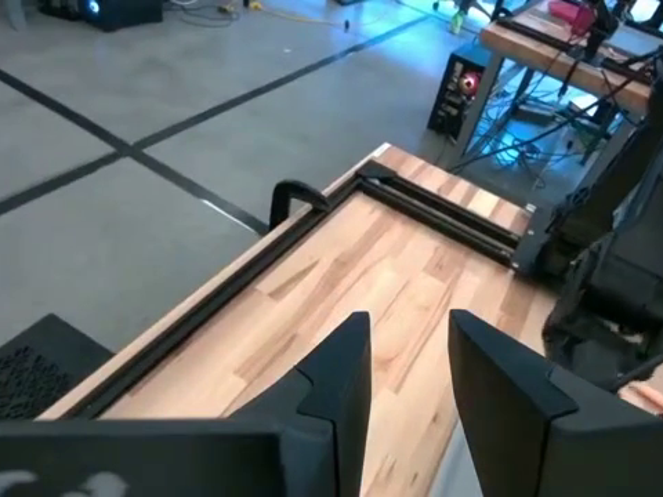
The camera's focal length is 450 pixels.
The estimated depth of the surface at (558, 60) from the camera is 1.65 meters.
The image puts the surface at (560, 323) at a depth of 0.36 meters.
Of the surface at (270, 98) and the surface at (486, 348), the more remote from the camera is the surface at (270, 98).
